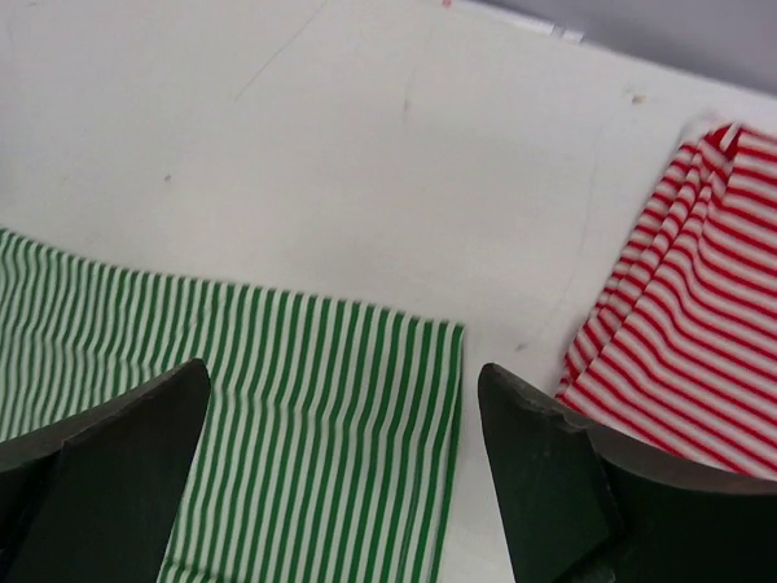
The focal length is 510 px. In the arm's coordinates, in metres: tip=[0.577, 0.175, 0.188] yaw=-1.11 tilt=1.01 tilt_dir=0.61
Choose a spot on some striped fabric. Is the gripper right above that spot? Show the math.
Striped fabric: at (315, 505)
Going straight down, the gripper lands at: (415, 373)
Offset right in the image ≈ -0.064 m
Offset up in the image ≈ -0.084 m
Image right, in the arm's axes = (cos(yaw), sin(yaw)) = (cos(-1.11), sin(-1.11)) = (0.445, -0.896)
Image up, in the arm's axes = (-sin(yaw), cos(yaw)) = (0.896, 0.445)
Move = offset right × image right + offset up × image up = -0.064 × (0.445, -0.896) + (-0.084) × (0.896, 0.445) = (-0.104, 0.020) m
Goal = tip + move = (0.577, 0.175) + (-0.104, 0.020) = (0.473, 0.195) m
Distance to move = √((-0.104)² + 0.020²) = 0.106 m
Lined up (within 0.02 m)? 0.106 ≥ 0.02, so no
